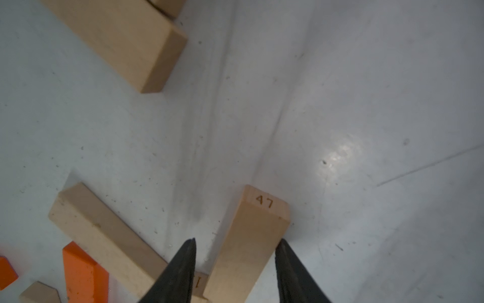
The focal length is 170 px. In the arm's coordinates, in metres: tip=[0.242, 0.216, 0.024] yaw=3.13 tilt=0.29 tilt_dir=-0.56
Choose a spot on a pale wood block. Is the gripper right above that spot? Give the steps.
Pale wood block: at (261, 220)
Where the gripper would land: (236, 248)
Error right in the image ≈ 0.013 m
Error up in the image ≈ 0.023 m
Image right, in the arm's axes = (cos(yaw), sin(yaw)) = (cos(3.13), sin(3.13)) = (-1.000, 0.012)
Image up, in the arm's axes = (-sin(yaw), cos(yaw)) = (-0.012, -1.000)
Move = error right * image right + error up * image up = 0.013 * (-1.000, 0.012) + 0.023 * (-0.012, -1.000) = (-0.013, -0.023) m
New position = tip + move = (0.242, 0.216) + (-0.013, -0.023) = (0.229, 0.193) m
Distance to move = sqrt((-0.013)^2 + (-0.023)^2) = 0.026 m
Lined up (within 0.02 m)? 0.026 >= 0.02, so no
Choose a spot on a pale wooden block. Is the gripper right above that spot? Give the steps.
Pale wooden block: at (79, 213)
Where the gripper would land: (236, 248)
Error right in the image ≈ -0.103 m
Error up in the image ≈ 0.007 m
Image right, in the arm's axes = (cos(yaw), sin(yaw)) = (cos(3.13), sin(3.13)) = (-1.000, 0.012)
Image up, in the arm's axes = (-sin(yaw), cos(yaw)) = (-0.012, -1.000)
Move = error right * image right + error up * image up = -0.103 * (-1.000, 0.012) + 0.007 * (-0.012, -1.000) = (0.103, -0.008) m
New position = tip + move = (0.242, 0.216) + (0.103, -0.008) = (0.345, 0.208) m
Distance to move = sqrt(0.103^2 + (-0.008)^2) = 0.103 m
Lined up (within 0.02 m)? 0.103 >= 0.02, so no
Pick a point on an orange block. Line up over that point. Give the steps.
Orange block: at (86, 277)
Where the gripper would land: (236, 248)
Error right in the image ≈ -0.119 m
Error up in the image ≈ -0.051 m
Image right, in the arm's axes = (cos(yaw), sin(yaw)) = (cos(3.13), sin(3.13)) = (-1.000, 0.012)
Image up, in the arm's axes = (-sin(yaw), cos(yaw)) = (-0.012, -1.000)
Move = error right * image right + error up * image up = -0.119 * (-1.000, 0.012) + (-0.051) * (-0.012, -1.000) = (0.120, 0.050) m
New position = tip + move = (0.242, 0.216) + (0.120, 0.050) = (0.362, 0.266) m
Distance to move = sqrt(0.120^2 + 0.050^2) = 0.130 m
Already lined up (within 0.02 m)? 0.130 >= 0.02, so no
